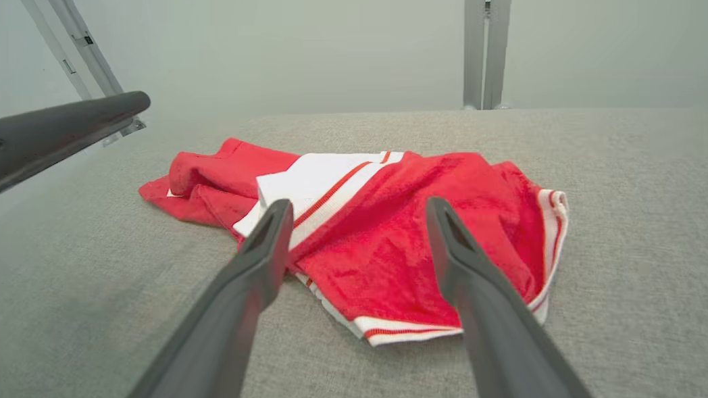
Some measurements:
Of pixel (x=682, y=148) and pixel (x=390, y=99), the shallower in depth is pixel (x=682, y=148).
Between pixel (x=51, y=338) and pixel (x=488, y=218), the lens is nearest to pixel (x=488, y=218).
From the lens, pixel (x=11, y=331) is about 9.9 in away.
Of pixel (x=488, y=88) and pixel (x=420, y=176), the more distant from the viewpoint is pixel (x=488, y=88).
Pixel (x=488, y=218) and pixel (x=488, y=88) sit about 22.2 in from each other.
